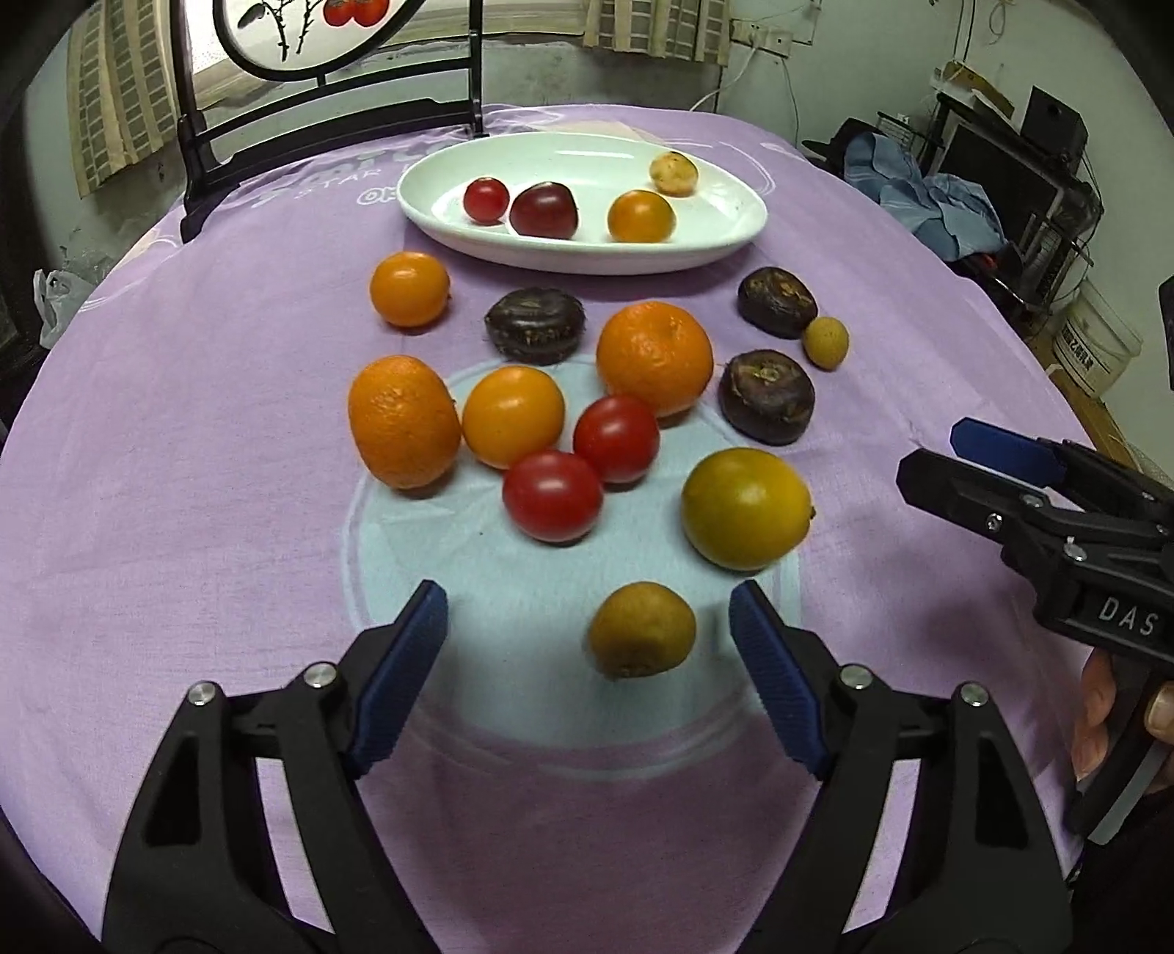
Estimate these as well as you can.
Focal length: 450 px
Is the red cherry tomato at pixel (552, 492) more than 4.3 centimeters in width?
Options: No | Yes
No
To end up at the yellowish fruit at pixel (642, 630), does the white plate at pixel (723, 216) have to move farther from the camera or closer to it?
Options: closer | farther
closer
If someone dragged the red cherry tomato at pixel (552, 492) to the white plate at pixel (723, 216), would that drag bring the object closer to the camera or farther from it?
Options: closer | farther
farther
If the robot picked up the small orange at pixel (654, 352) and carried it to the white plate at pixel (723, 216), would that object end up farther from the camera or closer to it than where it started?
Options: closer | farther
farther
